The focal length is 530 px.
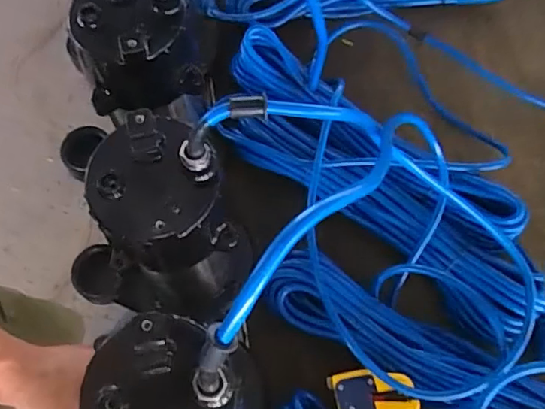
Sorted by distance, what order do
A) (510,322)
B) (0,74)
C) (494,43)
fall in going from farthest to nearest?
1. (0,74)
2. (494,43)
3. (510,322)

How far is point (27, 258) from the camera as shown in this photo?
1371 millimetres

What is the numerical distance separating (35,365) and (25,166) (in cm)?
117.5

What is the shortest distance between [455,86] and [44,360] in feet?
1.716

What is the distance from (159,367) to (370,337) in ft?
0.851

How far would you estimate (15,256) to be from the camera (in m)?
1.375

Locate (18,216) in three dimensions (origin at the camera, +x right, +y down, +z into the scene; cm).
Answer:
(-70.7, 3.3, 141.5)

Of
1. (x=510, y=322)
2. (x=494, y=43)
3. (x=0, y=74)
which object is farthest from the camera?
(x=0, y=74)

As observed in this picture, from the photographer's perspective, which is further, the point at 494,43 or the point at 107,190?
the point at 494,43

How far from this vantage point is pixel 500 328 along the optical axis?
1.650 feet

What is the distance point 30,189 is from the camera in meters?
1.442

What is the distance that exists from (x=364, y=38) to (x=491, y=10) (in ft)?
0.553

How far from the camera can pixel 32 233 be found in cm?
139.7

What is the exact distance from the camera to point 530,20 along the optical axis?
65.7 cm

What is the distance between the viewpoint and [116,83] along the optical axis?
0.388 m

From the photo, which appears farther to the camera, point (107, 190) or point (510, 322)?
point (510, 322)

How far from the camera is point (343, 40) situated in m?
0.648

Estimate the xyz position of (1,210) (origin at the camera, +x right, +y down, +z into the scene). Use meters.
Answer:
(-0.760, 0.017, 1.423)

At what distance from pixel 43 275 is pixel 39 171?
0.306 metres

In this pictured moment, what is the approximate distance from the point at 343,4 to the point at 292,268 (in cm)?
34.3

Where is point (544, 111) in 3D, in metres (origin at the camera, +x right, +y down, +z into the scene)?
(0.309, -0.107, 0.622)

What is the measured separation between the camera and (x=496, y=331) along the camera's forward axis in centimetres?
50.4
